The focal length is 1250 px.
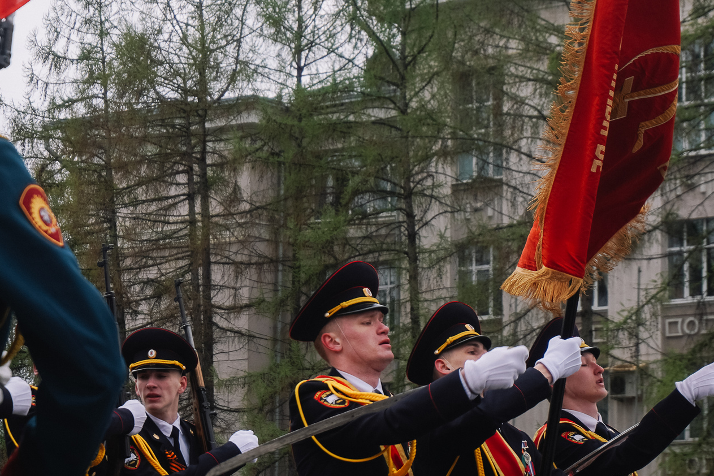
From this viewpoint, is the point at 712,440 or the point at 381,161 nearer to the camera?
the point at 712,440

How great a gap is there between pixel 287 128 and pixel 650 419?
2045 cm

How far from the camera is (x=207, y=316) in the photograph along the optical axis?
2727 centimetres

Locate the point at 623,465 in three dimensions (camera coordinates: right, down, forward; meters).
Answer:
(1.44, 1.23, 6.75)

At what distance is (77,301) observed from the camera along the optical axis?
2.49 m

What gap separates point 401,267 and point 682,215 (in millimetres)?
6415

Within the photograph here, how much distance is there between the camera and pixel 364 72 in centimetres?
2599

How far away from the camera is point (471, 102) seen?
24.9 metres

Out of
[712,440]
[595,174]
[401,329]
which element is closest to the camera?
[595,174]

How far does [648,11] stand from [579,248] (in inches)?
43.5

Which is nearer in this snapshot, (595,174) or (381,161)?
(595,174)

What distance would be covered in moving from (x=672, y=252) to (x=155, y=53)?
11.8m

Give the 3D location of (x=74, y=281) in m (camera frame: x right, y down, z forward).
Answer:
(-0.56, 0.09, 2.50)

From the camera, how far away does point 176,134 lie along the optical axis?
2774 cm

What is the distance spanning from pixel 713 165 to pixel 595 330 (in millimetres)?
3903

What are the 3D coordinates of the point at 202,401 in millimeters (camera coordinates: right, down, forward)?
(-1066, 1121, 8645)

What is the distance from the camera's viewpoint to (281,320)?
29.1 m

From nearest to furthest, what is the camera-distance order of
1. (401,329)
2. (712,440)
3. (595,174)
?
(595,174), (712,440), (401,329)

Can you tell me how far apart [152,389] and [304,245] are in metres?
18.0

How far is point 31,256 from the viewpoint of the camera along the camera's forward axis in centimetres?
246

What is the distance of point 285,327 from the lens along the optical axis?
29.7 m

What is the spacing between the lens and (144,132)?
90.3ft
